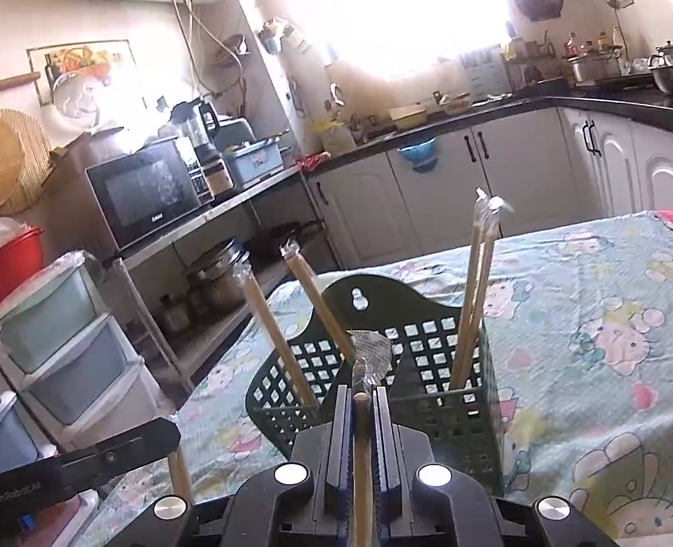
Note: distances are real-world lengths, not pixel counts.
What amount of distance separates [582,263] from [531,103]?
130.7 cm

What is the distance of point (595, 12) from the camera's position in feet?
4.599

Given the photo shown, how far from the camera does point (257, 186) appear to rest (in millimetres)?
1522

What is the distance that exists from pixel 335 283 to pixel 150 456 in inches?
7.06

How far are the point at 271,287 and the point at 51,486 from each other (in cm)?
138.4

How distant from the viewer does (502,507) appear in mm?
67

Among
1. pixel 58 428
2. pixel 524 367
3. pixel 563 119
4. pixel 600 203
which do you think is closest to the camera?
pixel 524 367

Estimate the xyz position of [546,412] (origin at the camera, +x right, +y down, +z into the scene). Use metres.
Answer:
(0.176, 0.115, 0.277)

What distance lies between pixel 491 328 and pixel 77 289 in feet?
3.090

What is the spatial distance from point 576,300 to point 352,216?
62.62 inches

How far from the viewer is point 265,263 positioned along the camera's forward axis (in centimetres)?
172.1

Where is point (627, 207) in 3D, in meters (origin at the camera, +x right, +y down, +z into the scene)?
(0.835, -0.212, 0.876)

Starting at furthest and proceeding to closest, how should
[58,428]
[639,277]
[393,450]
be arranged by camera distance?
[58,428], [639,277], [393,450]

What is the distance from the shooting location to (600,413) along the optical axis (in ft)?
0.811

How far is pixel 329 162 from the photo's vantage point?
185.5 centimetres

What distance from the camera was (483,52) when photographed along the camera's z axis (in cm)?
181.3

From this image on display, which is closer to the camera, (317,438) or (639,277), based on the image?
(317,438)

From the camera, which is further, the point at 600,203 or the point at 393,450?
the point at 600,203

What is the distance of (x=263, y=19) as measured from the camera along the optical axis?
2044mm

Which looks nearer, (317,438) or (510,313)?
(317,438)

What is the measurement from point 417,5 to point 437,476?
2.509m

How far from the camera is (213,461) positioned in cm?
39.7

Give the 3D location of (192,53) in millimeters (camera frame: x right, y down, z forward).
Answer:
(-797, -1214, 1774)
